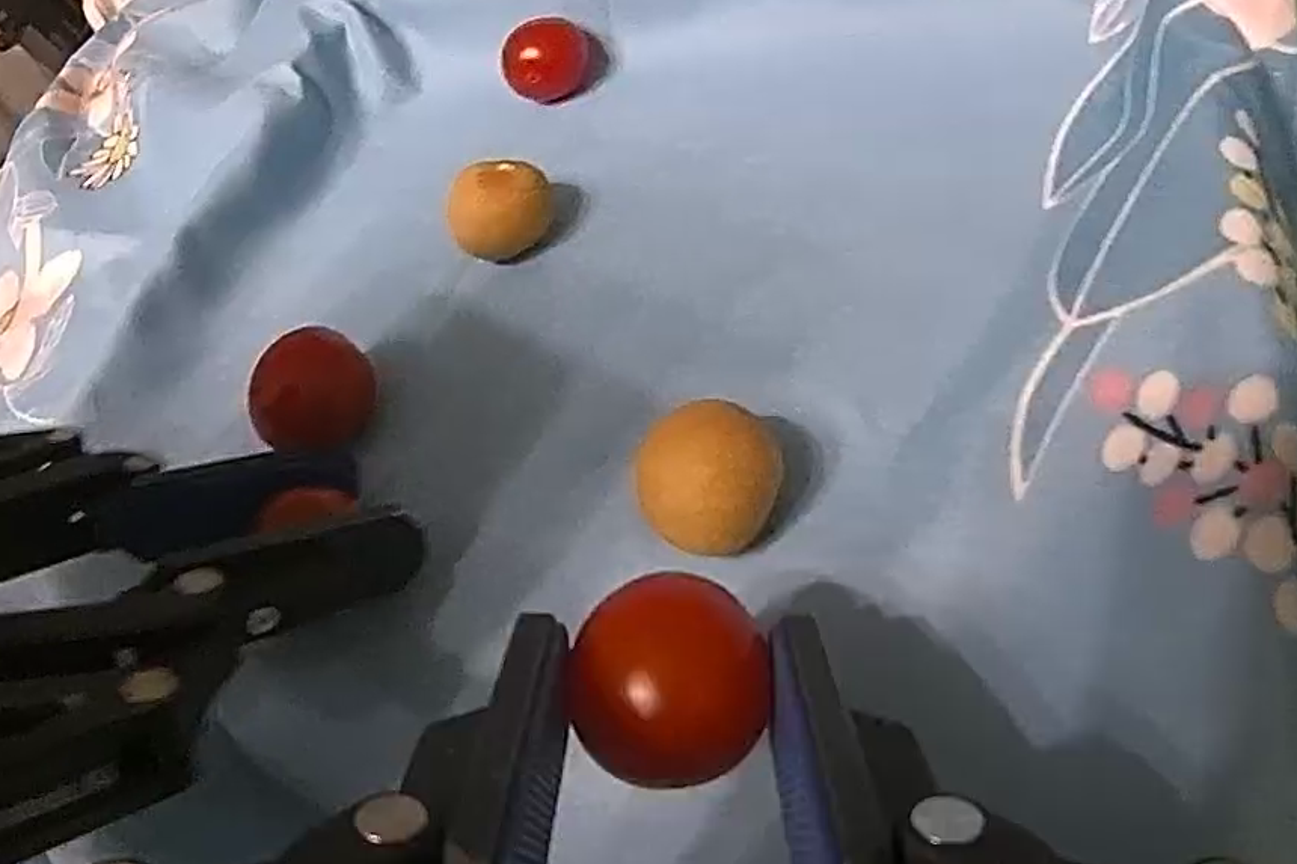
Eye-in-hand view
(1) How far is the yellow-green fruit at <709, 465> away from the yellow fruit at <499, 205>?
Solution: I get 4.0 in.
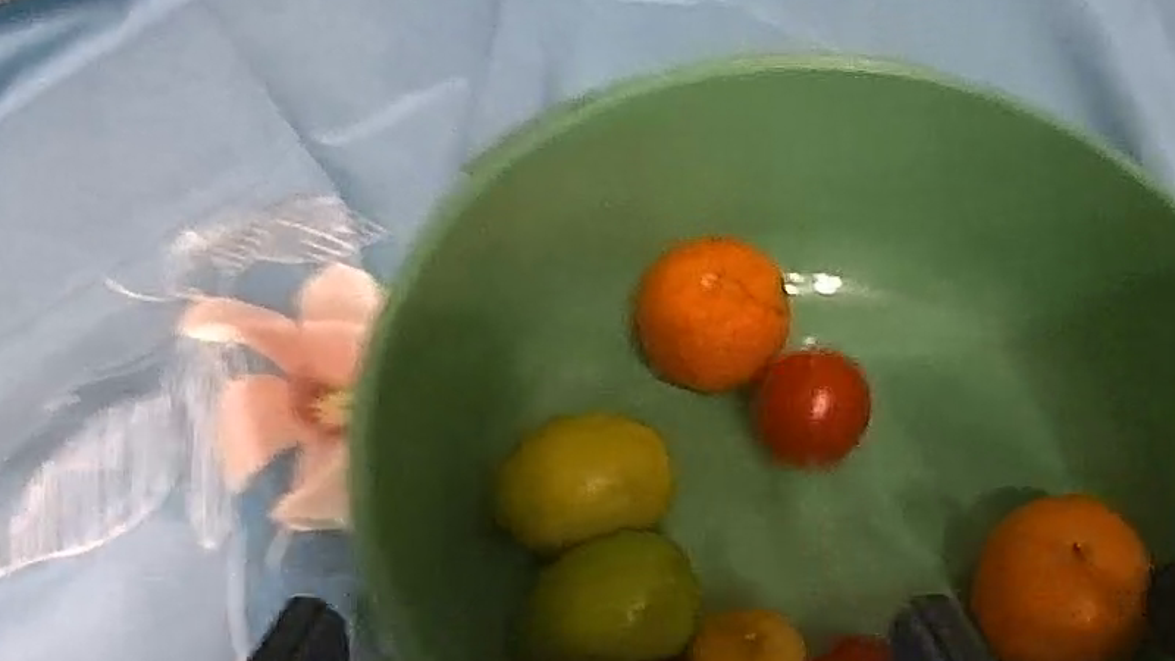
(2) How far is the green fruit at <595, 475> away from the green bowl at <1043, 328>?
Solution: I get 5.4 in.
